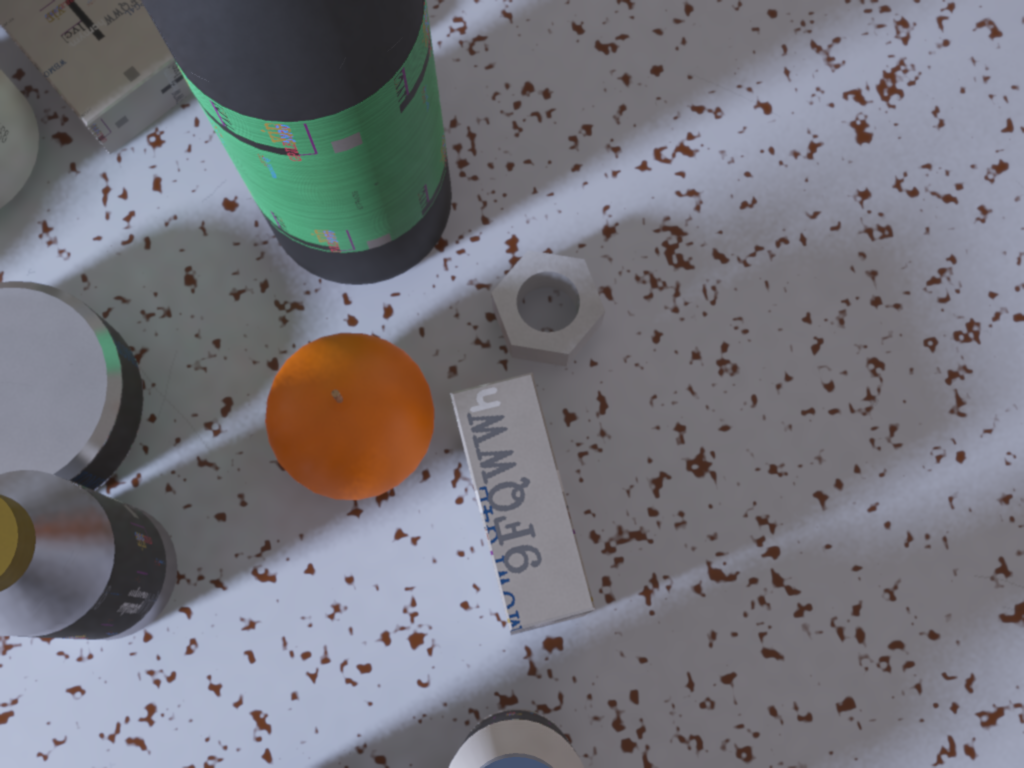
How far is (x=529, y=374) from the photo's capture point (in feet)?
1.32

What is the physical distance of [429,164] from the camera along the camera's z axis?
416mm

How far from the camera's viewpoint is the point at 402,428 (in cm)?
41.8

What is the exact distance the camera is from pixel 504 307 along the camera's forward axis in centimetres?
45.8

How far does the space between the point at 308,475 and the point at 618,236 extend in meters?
0.16

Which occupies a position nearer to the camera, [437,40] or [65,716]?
[65,716]

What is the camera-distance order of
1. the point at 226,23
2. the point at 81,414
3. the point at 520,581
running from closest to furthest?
the point at 226,23, the point at 520,581, the point at 81,414

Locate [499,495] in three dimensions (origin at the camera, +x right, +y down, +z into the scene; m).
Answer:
(-0.004, 0.037, 0.392)

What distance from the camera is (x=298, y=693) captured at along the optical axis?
0.45m

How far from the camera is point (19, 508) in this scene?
0.35 metres

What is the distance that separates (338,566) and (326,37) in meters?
0.22

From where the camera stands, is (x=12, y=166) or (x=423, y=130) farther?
(x=12, y=166)

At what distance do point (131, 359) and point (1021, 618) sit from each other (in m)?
0.35

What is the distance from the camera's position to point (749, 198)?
1.604 ft

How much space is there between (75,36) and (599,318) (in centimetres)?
23.7

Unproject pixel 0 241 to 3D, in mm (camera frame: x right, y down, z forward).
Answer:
(-209, -58, 486)

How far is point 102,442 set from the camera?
435 mm
